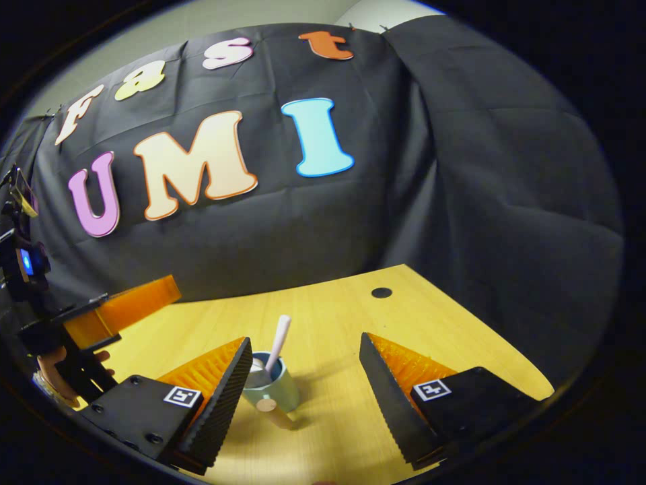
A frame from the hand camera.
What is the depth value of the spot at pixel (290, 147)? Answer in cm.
56.2 cm.
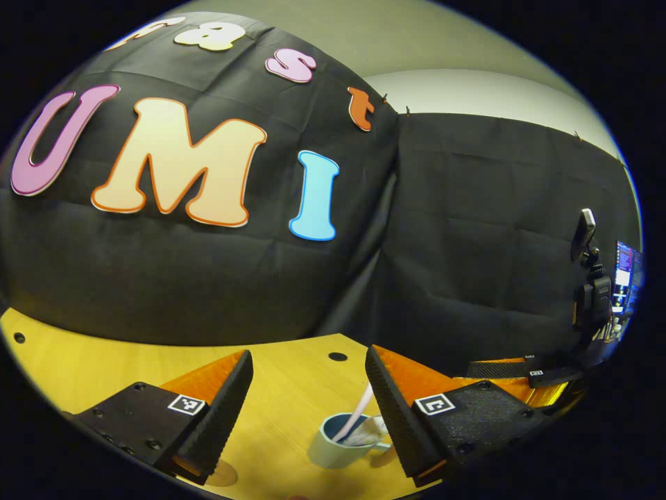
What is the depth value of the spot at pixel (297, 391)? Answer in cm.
37.0 cm.
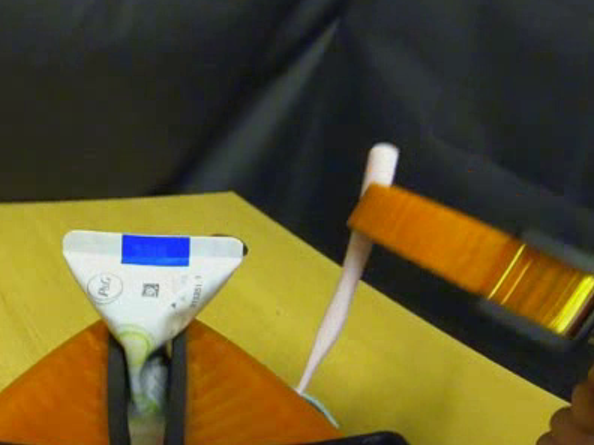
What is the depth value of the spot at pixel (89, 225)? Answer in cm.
53.9 cm.
